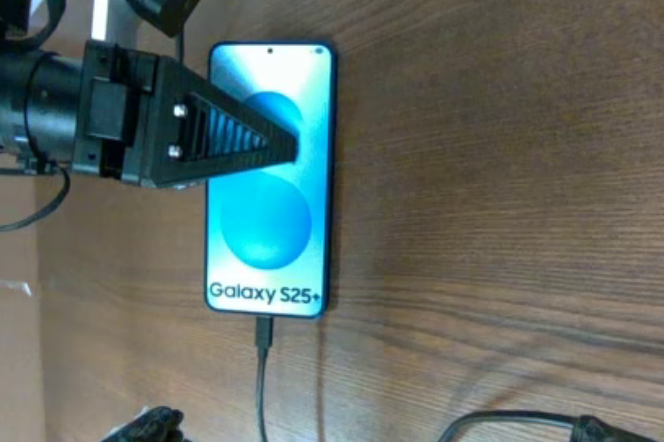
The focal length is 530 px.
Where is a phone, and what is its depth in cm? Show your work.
Location: (270, 207)
Edges: (267, 313), (273, 42)
Apparent span = √((273 − 267)² + (313 − 42)²) = 271 px
Real span ≈ 15.9 cm
Distance from the camera = focal length × real span / apparent span = 530 × 15.9 / 271 = 31.1 cm
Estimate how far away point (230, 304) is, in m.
0.32
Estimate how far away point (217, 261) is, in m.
0.32
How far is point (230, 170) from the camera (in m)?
0.29
